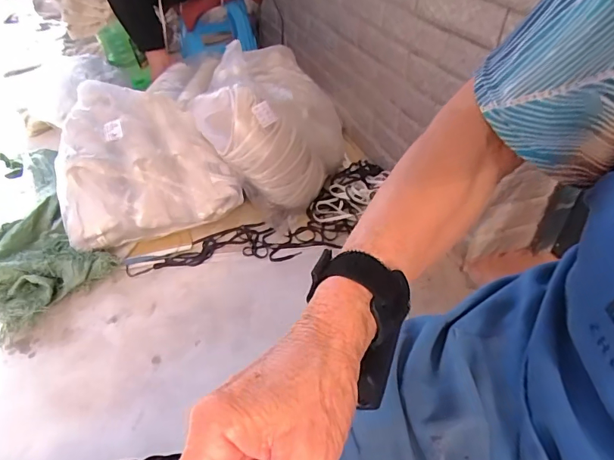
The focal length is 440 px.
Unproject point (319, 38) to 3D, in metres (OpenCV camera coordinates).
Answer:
(0.037, -0.621, 1.424)

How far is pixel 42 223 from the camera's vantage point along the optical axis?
103.6 centimetres

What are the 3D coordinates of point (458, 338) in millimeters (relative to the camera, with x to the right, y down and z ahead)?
(108, 78, 326)

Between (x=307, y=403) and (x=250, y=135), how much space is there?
2.716 ft

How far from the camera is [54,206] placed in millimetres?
1078

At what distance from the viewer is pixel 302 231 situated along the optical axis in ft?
3.442

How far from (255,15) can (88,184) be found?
1610 millimetres

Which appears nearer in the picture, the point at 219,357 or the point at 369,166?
the point at 219,357

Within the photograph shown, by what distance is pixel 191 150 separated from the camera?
1.036 meters

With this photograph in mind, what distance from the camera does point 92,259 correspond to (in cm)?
93.6

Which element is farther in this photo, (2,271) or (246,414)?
(2,271)

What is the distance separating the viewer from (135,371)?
76.0cm

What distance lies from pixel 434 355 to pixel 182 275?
0.717 m

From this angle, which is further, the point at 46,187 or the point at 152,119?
the point at 46,187

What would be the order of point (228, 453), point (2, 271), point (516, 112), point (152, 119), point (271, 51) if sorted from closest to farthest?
point (228, 453)
point (516, 112)
point (2, 271)
point (152, 119)
point (271, 51)

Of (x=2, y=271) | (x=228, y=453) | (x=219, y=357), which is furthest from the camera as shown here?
(x=2, y=271)

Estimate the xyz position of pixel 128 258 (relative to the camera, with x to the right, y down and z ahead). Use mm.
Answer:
(-424, 67, 1007)

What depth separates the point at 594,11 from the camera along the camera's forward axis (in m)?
0.237

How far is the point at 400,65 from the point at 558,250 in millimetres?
509

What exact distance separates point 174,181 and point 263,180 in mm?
219

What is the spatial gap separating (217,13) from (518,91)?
218.7 cm

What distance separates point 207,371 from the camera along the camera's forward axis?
752mm

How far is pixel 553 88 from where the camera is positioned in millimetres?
262
